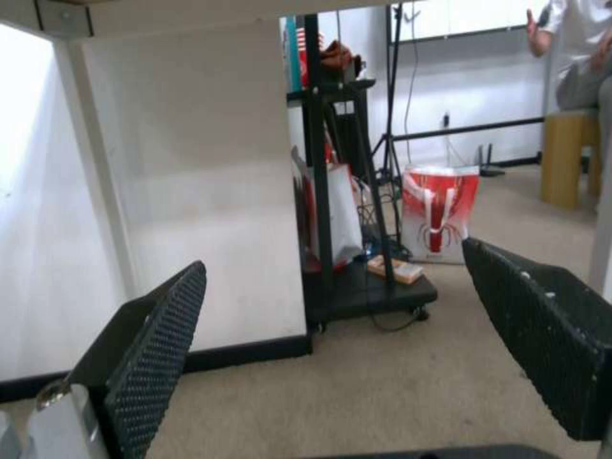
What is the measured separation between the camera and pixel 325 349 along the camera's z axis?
3.069 ft

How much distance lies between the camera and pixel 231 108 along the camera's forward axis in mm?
760

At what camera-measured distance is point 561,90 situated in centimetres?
178.1

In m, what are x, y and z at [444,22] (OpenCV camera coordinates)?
(1.053, -1.242, 2.389)

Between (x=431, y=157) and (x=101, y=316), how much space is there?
2803 mm

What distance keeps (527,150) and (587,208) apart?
143.0cm

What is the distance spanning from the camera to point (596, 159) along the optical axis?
1.758 metres

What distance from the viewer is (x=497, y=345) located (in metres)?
0.859

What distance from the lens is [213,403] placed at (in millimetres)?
794

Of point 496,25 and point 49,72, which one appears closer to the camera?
point 49,72

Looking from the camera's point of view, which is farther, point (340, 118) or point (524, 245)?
point (340, 118)

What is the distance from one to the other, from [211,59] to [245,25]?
100mm

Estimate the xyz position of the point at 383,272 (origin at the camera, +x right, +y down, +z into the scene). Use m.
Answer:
(0.268, 0.099, 1.109)

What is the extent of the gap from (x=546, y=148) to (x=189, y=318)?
92.88 inches

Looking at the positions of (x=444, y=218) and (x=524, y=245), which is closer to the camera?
(x=444, y=218)

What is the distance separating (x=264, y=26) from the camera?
2.398 ft

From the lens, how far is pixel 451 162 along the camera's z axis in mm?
2947

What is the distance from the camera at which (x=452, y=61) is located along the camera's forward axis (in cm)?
277.0

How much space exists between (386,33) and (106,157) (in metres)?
2.469

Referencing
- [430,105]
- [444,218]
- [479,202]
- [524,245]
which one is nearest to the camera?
[444,218]

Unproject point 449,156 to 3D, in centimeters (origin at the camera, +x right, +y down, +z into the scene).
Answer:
(133.2, -56.2, 293.2)

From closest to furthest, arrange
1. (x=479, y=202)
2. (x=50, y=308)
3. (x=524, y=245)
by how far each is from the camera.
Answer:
1. (x=50, y=308)
2. (x=524, y=245)
3. (x=479, y=202)

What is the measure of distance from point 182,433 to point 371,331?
1.868ft
